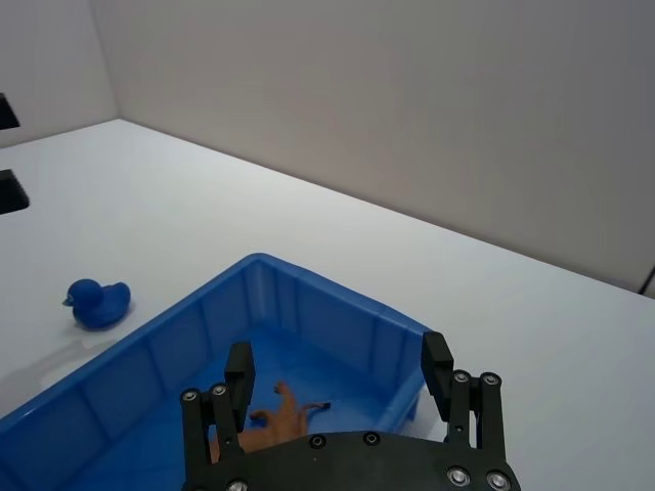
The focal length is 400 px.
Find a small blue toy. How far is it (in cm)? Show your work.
Location: (98, 306)
Opposite edges: (94, 330), (98, 283)
Apparent size = sqrt((98 - 94)^2 + (330 - 283)^2) = 47 px
Physical size ≈ 4.3 cm
Depth = focal length * physical size / apparent size = 400 * 4.3 / 47 = 36.6 cm
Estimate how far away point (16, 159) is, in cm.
68.3
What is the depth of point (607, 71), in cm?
35.7
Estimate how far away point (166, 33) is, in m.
0.668
